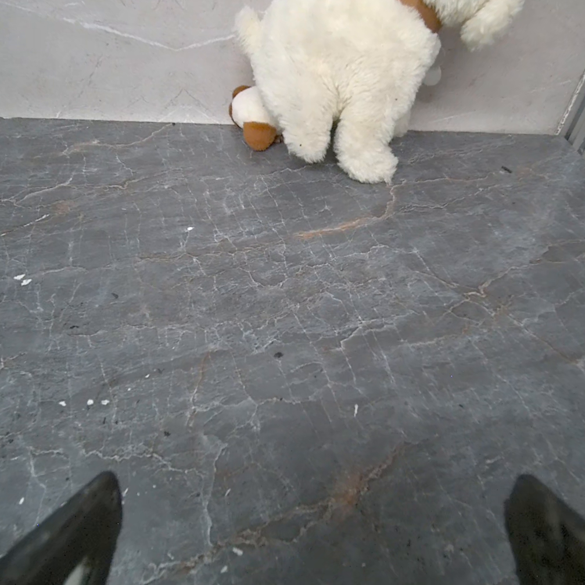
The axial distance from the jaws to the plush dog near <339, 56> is 259 millimeters.
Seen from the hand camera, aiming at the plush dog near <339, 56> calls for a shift up.
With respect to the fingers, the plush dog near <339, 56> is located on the right.
